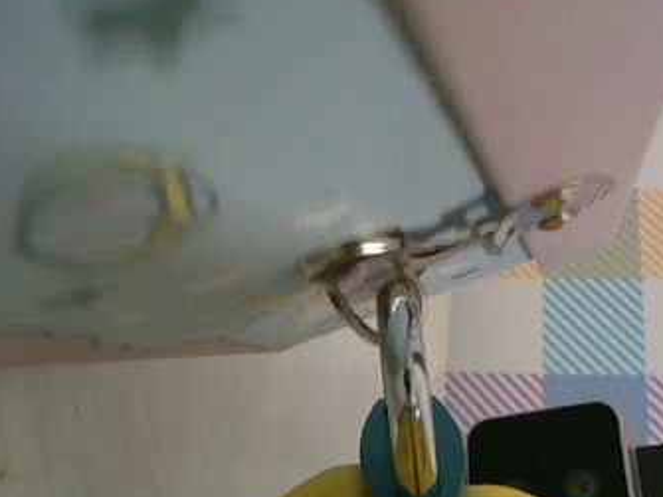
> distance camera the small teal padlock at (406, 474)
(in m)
That's 0.076m.
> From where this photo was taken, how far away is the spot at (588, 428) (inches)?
It's 7.7in away.
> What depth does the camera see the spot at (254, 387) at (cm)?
About 26.1cm from the camera.
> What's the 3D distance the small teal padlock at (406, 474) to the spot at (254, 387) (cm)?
I get 18.9cm.
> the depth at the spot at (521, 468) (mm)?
Roughly 201mm from the viewpoint.
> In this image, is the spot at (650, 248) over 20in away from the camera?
yes
